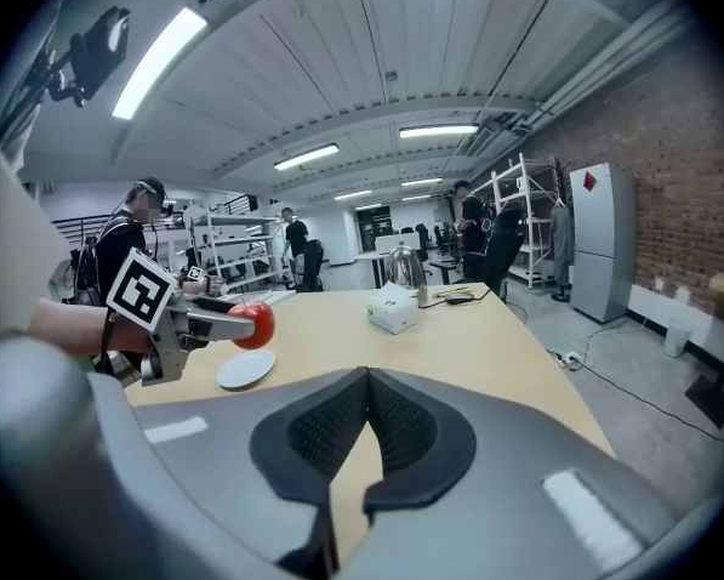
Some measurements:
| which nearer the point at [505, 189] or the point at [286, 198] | the point at [505, 189] |
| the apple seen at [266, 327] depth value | 0.26 metres |
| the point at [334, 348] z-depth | 0.46 metres |
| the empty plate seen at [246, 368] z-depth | 0.39 metres |
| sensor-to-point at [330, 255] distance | 5.36 metres |
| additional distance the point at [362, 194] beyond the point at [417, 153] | 1.33 metres |
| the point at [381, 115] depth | 1.86 metres |
